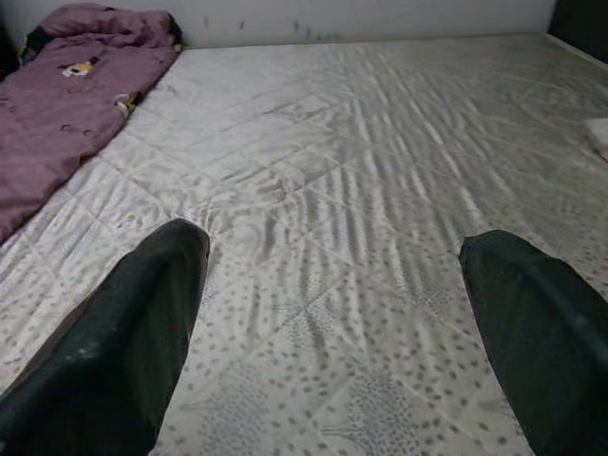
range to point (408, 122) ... 86.8 cm
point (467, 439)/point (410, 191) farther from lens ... point (410, 191)
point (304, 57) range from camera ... 123.4 cm
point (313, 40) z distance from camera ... 135.9 cm
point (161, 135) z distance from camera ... 87.3 cm
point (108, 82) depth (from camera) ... 105.6 cm
